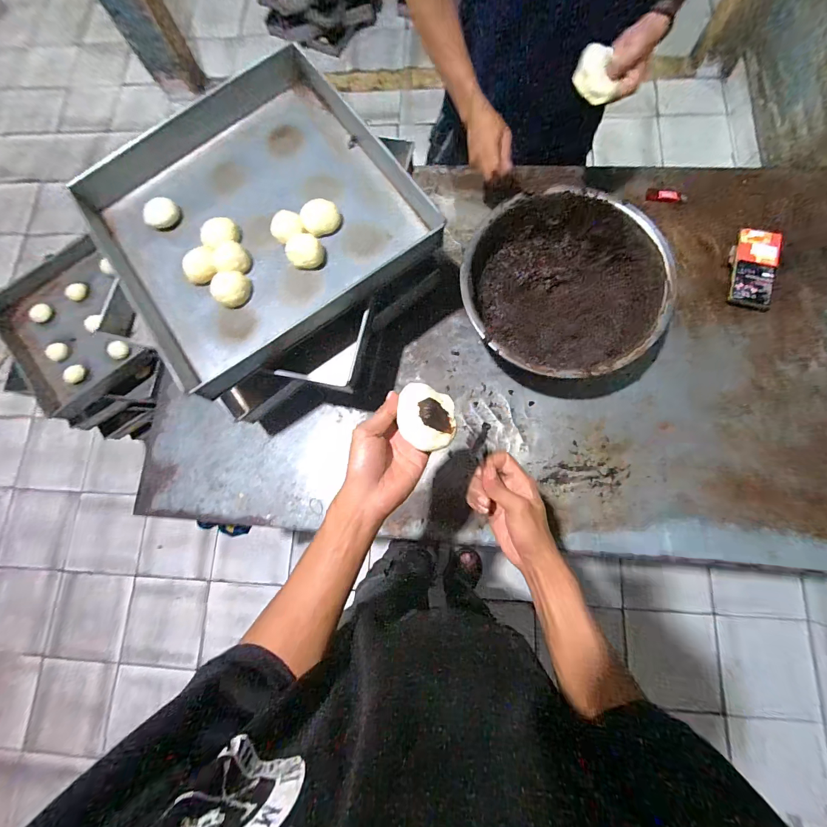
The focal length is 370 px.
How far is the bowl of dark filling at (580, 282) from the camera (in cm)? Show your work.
Endpoints: (459, 282), (675, 282)
Physical size ≈ 39.6 cm
Size in the image = 675 − 459 = 216 px
Depth = focal length × physical size ÷ size in the image = 370 × 39.6 ÷ 216 = 67.8 cm
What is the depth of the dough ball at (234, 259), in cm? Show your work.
Endpoints: (212, 257), (251, 257)
Physical size ≈ 6.4 cm
Size in the image = 251 − 212 = 39 px
Depth = focal length × physical size ÷ size in the image = 370 × 6.4 ÷ 39 = 60.7 cm
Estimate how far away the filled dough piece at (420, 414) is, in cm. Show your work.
Endpoints: (424, 383), (424, 452)
Physical size ≈ 7.6 cm
Size in the image = 452 − 383 = 69 px
Depth = focal length × physical size ÷ size in the image = 370 × 7.6 ÷ 69 = 40.8 cm
